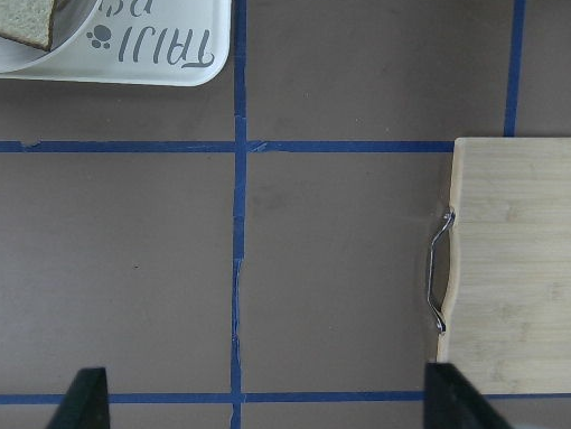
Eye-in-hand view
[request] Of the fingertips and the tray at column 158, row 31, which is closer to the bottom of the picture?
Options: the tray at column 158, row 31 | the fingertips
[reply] the fingertips
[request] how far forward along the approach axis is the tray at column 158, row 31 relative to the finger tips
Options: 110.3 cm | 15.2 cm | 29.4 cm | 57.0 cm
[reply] 29.4 cm
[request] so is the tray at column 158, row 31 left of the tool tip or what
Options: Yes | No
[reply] Yes
